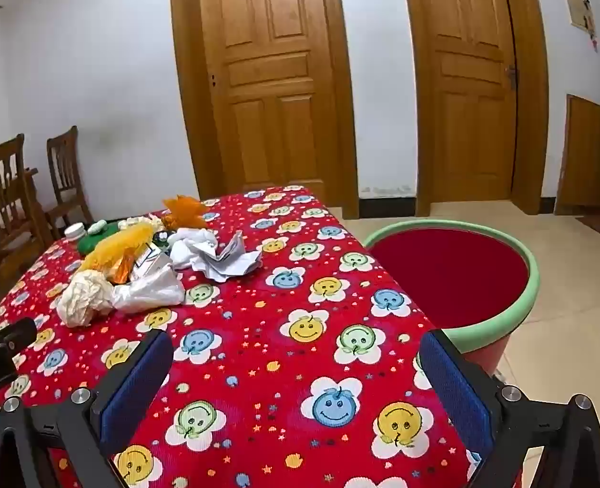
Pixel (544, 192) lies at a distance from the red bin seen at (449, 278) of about 1866 millimetres.
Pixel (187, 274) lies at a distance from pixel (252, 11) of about 1826 millimetres.
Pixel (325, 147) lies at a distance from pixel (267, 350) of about 1713 millimetres.
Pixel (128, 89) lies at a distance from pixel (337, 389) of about 2025 millimetres.
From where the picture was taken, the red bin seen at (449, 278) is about 446 millimetres away.
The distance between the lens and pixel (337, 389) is 167 millimetres.
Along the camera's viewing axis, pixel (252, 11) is 1387 millimetres out.
